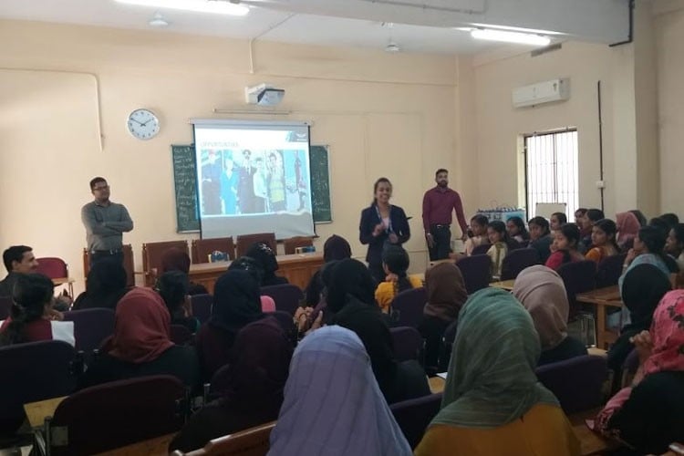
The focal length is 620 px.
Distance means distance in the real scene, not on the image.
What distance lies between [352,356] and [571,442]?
0.75 meters

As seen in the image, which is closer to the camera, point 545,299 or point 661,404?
point 661,404

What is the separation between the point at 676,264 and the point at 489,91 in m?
5.78

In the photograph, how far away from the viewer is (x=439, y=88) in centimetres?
976

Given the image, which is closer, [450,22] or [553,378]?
[553,378]

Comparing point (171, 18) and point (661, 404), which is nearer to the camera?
point (661, 404)

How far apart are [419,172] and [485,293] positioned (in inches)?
306

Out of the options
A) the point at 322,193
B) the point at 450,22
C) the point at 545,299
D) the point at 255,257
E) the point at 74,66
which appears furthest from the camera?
the point at 322,193

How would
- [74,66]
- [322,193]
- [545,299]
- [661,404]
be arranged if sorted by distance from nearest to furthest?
[661,404], [545,299], [74,66], [322,193]

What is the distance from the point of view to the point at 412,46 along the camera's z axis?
29.6 ft

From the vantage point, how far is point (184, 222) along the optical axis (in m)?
7.87

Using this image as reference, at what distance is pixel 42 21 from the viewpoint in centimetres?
691

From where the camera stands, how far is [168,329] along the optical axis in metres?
2.87

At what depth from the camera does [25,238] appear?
696 centimetres

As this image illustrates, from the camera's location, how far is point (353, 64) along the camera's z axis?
8.96m

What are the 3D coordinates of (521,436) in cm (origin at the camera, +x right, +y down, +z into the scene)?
(49, 57, 168)

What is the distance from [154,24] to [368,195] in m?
3.82

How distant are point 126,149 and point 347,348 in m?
6.64

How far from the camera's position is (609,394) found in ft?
8.74

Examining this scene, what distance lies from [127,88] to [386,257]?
4.74 metres

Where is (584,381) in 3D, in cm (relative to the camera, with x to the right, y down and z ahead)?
(88, 56, 225)

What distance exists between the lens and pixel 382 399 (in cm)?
157

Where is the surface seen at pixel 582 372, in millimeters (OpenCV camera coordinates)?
(868, 522, 2227)
